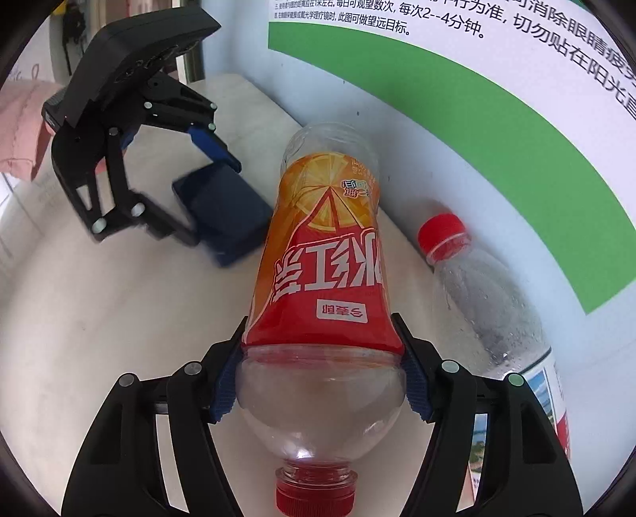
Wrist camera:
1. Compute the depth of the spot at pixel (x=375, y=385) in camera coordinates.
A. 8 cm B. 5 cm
A
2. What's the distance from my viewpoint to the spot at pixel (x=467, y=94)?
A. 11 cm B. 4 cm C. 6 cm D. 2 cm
A
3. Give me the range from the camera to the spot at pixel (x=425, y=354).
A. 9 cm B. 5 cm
A
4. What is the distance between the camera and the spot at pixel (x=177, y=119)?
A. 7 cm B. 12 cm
B
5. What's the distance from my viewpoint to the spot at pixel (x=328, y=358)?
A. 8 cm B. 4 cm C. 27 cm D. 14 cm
A
